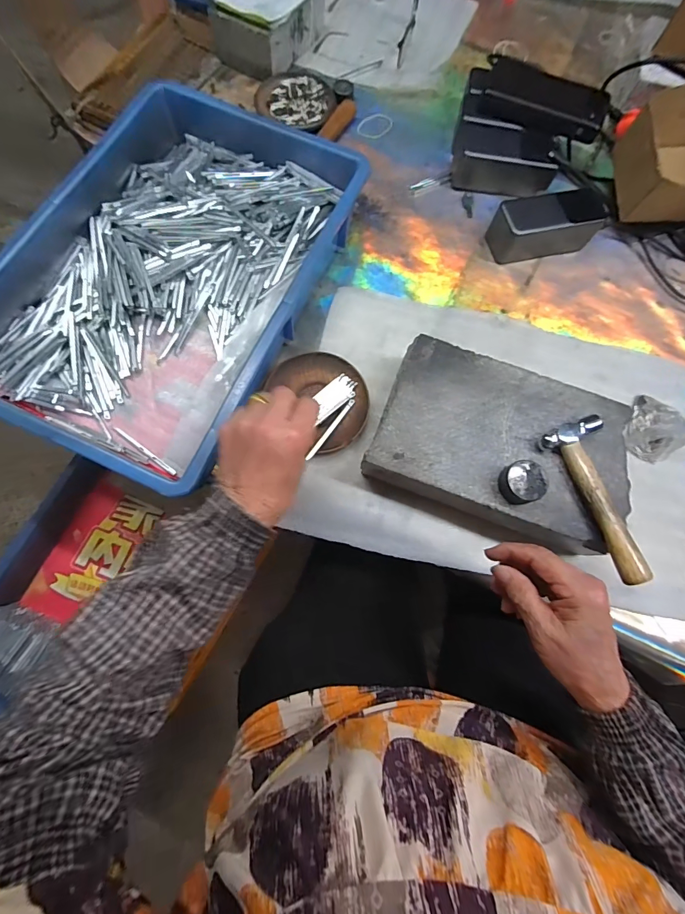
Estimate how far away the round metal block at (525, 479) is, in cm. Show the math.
Opposite edges: (497, 483), (547, 483)
Physical size across the line of sight: about 4.6 cm
Size in the image = 547 - 497 = 50 px
Focal length: about 390 px
Depth = focal length * physical size / size in the image = 390 * 4.6 / 50 = 35.9 cm
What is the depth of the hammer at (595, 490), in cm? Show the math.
Opposite edges: (581, 418), (635, 586)
Physical size across the line of sight: about 16.2 cm
Size in the image = sqrt((635 - 581)^2 + (586 - 418)^2) = 176 px
Depth = focal length * physical size / size in the image = 390 * 16.2 / 176 = 35.9 cm
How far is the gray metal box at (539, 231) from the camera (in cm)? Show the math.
Opposite edges: (484, 237), (609, 215)
Physical size across the line of sight: about 15.9 cm
Size in the image = sqrt((609 - 484)^2 + (237 - 215)^2) = 127 px
Depth = focal length * physical size / size in the image = 390 * 15.9 / 127 = 48.8 cm
